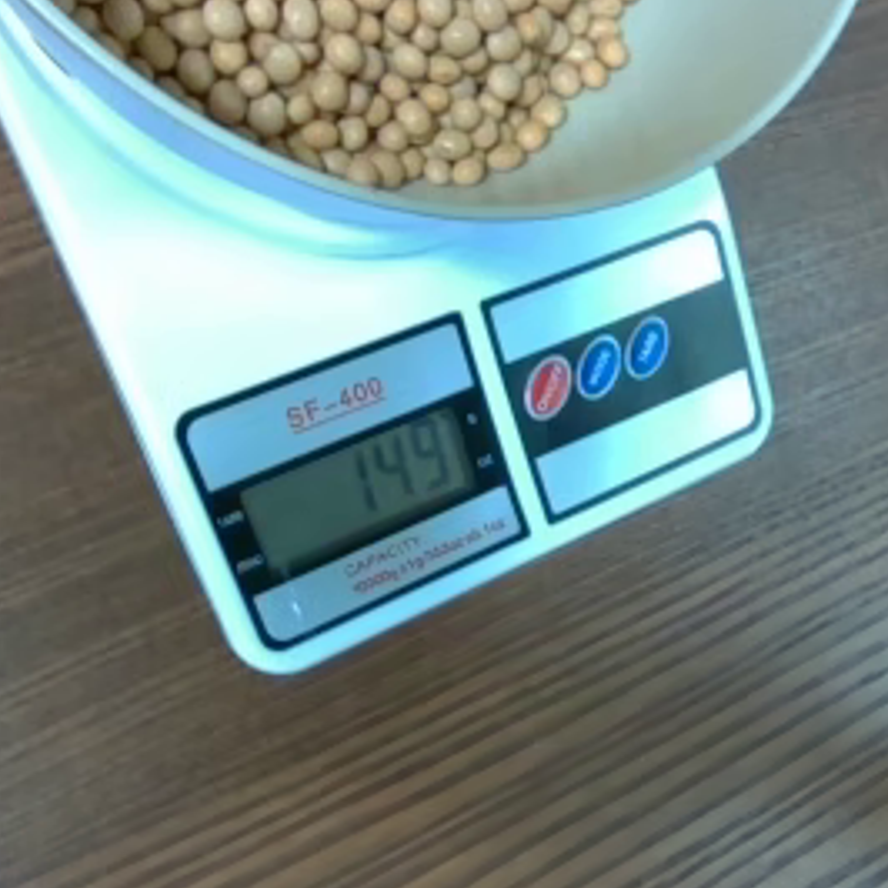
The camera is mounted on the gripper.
What's the display's width? Report lengths in millimeters. A rough figure will do. Reply in plain English.

roughly 21 millimetres

How far is the scale at <425, 388> away from the display at <338, 502>? Report lengths in millimeters. A rough figure will do. Reply in plain English.

The distance is about 32 millimetres.

Looking at this picture, how long is the display? Report lengths in millimeters. A rough figure will do. Reply in plain English.

Roughly 50 millimetres at its longest.

